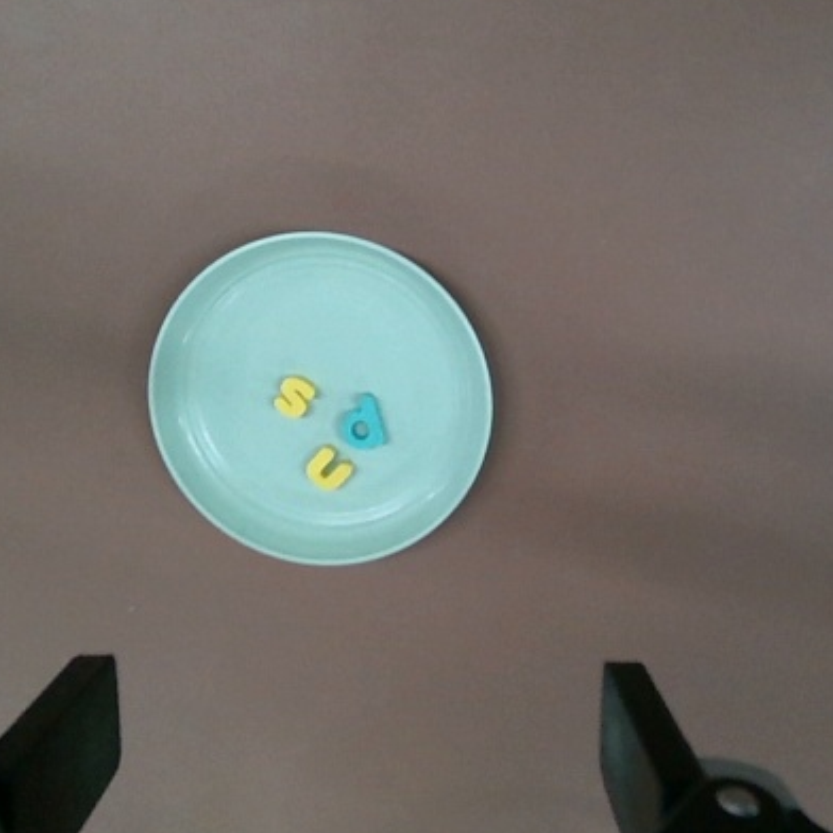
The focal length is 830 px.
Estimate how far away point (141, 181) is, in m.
0.472
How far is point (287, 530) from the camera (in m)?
0.507
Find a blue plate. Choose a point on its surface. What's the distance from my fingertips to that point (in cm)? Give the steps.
Where the fingertips would meet: at (367, 678), depth ≈ 16.4 cm
Blue plate: at (328, 311), depth ≈ 47.8 cm
Ahead = object depth − fingertip depth = 47.8 − 16.4 = 31.4 cm
Right of the fingertips ≈ -4.3 cm
Down from the fingertips ≈ -9.9 cm
Total distance = √(ahead² + right² + down²) = √(31.4² + (-4.3)² + (-9.9)²) = 33.2 cm
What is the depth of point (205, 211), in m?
0.473
